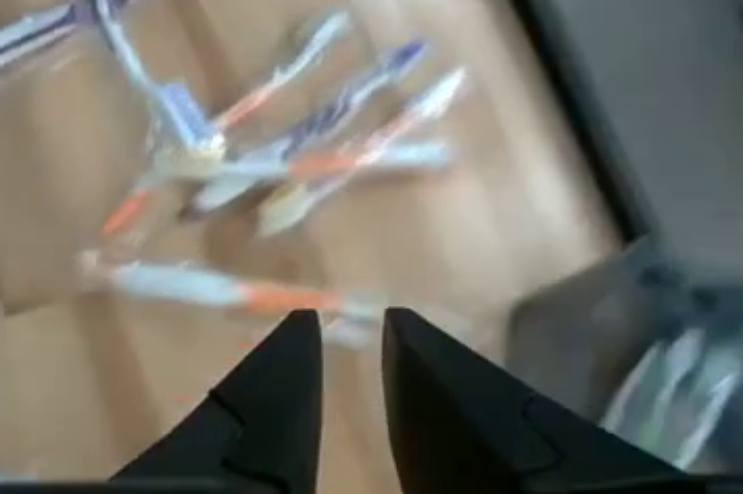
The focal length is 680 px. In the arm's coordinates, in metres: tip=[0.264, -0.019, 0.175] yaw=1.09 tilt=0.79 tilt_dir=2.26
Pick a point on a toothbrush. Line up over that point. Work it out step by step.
Toothbrush: at (46, 26)
Spot straight below the gripper: (152, 425)
Gap right in the picture ≈ -0.063 m
Gap up in the picture ≈ 0.168 m
Picture right, in the arm's axes = (cos(yaw), sin(yaw)) = (cos(1.09), sin(1.09)) = (0.462, 0.887)
Picture up, in the arm's axes = (-sin(yaw), cos(yaw)) = (-0.887, 0.462)
Move = gap right · picture right + gap up · picture up = -0.063 · (0.462, 0.887) + 0.168 · (-0.887, 0.462) = (-0.178, 0.022) m
New position = tip + move = (0.264, -0.019) + (-0.178, 0.022) = (0.086, 0.003) m
Length of the move = √((-0.178)² + 0.022²) = 0.179 m
Lined up already (within 0.02 m)? 0.179 ≥ 0.02, so no
